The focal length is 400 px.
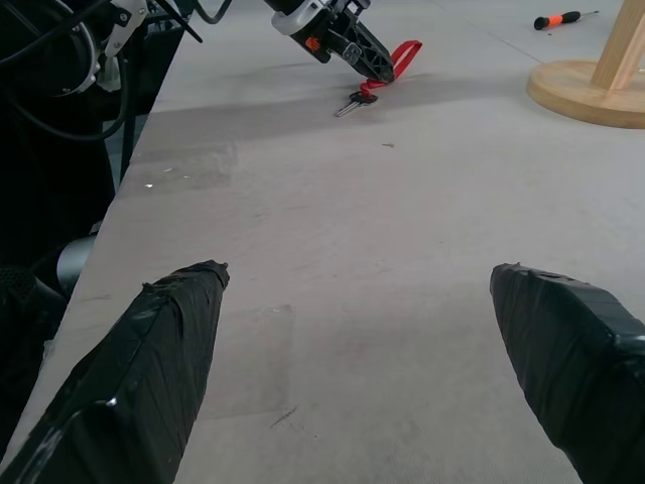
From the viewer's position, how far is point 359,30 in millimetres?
321

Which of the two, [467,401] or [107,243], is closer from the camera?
[467,401]

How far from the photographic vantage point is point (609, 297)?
2.80 inches

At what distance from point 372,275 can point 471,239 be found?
0.197ft

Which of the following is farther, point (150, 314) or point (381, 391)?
point (381, 391)

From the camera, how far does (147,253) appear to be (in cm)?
21.8

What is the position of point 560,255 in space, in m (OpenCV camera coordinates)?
(0.124, 0.007, 0.200)

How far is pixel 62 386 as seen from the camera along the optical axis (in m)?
0.06

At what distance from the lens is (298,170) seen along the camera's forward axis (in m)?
0.27

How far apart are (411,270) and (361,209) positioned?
0.183 ft

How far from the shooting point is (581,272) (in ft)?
0.62

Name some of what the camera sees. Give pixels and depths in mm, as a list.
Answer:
- small grey key [354, 100]: 351 mm

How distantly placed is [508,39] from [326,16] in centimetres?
27.5

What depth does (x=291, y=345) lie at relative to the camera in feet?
0.56

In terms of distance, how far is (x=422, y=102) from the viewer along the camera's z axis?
34.2cm

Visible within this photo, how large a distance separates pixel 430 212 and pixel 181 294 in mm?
181

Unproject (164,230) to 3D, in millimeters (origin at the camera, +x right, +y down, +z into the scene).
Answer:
(-89, -7, 232)
